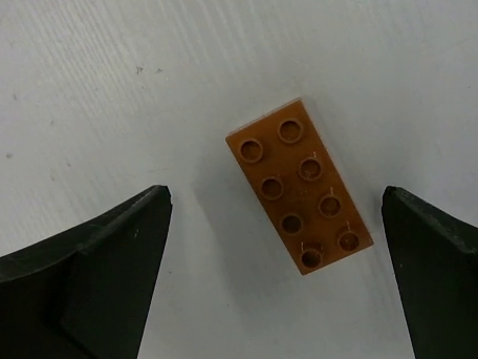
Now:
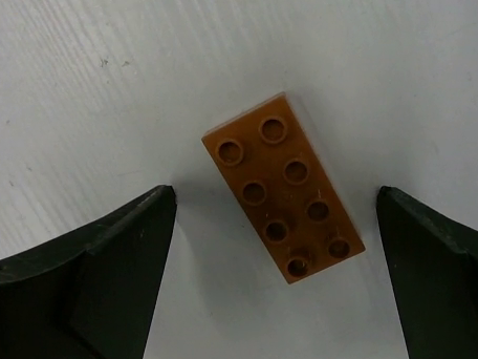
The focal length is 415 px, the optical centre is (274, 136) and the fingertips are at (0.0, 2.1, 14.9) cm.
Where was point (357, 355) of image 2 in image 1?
[367, 348]
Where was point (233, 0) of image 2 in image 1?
[255, 15]
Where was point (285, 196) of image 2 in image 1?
[300, 191]
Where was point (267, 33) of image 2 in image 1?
[286, 43]
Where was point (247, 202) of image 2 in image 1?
[266, 196]
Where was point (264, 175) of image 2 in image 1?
[281, 172]
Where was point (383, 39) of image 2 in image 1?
[390, 50]
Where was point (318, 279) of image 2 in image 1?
[329, 271]
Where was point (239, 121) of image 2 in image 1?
[260, 122]
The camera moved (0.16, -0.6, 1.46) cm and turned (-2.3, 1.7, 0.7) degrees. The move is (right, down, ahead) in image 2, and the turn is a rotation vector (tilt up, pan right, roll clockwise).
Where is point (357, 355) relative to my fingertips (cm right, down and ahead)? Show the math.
Same point in image 1: (367, 348)
Lens distortion: small
Corrected for the turn = (367, 348) rotated by (2.3, -1.7, -0.7) degrees = (355, 325)
Disparity in y = 325 − 355 = -30 px
Pixels from centre = 325 − 136 = 189 px
Depth = (focal length × move down − pixels from centre × move ahead) / disparity = (415 × (-0.6) − 189 × 1.46) / (-30) = (-249 − 275.94) / (-30) = -524.94 / (-30) = 17.5 cm
Right of the camera = (x − centre x) × depth / focal length = (357 − 274) × 17.5 / 415 = 3.5 cm
Down from the camera = (y − centre y) × depth / focal length = (355 − 136) × 17.5 / 415 = 9.2 cm
Offset = (right, down, depth) − fingertips = (3.5, 9.2, 17.5) − (0.0, 2.1, 14.9) = (3.5, 7.1, 2.6) cm
Is that point where the fingertips would close? no
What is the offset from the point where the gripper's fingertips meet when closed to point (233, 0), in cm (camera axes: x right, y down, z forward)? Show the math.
Same point in image 1: (255, 15)
Lens distortion: small
Corrected for the turn = (255, 15) rotated by (2.3, -1.7, -0.7) degrees = (241, -3)
Disparity in x = 241 − 233 = 8 px, too small to triangulate
Depth ≈ 13.3 cm
Right of the camera = (x − centre x) × depth / focal length = (233 − 274) × 13.3 / 415 = -1.3 cm
Down from the camera = (y − centre y) × depth / focal length = (0 − 136) × 13.3 / 415 = -4.4 cm
Offset = (right, down, depth) − fingertips = (-1.3, -4.4, 13.3) − (0.0, 2.1, 14.9) = (-1.3, -6.5, -1.6) cm
Is that point where the fingertips would close? no
